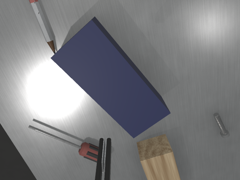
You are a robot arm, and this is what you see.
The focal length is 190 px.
> Could you estimate how far the screwdriver located at x=84, y=148 is from the camera, in millimetres?
279 millimeters
> Verify: the block located at x=111, y=79 has smaller depth from the camera than the spot at pixel x=55, y=67.
yes
> Estimate the distance that separates the screwdriver located at x=84, y=148 and the block located at x=111, y=79. In millimetres, please.
130 millimeters
> Check which of the pencil located at x=42, y=23 and the bolt located at x=221, y=126 is farther from the camera.
the bolt
